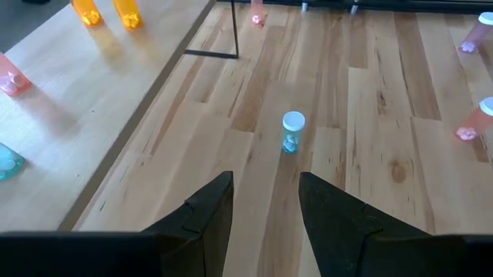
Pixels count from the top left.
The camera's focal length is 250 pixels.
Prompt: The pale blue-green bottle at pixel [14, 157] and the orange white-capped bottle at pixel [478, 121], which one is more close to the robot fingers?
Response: My pick is the pale blue-green bottle.

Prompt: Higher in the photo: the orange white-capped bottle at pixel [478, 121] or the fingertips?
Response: The orange white-capped bottle at pixel [478, 121] is higher in the photo.

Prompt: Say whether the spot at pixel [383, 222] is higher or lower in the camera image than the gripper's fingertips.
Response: The spot at pixel [383, 222] is lower in the camera image.

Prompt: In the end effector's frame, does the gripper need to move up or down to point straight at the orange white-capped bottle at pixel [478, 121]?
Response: Move down.

